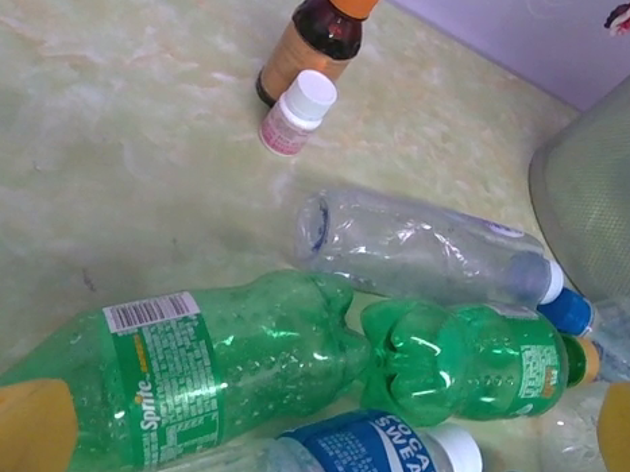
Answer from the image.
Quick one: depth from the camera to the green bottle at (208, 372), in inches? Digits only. 7.2
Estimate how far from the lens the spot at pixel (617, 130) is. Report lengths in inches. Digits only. 14.9
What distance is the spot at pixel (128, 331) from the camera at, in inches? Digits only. 7.1
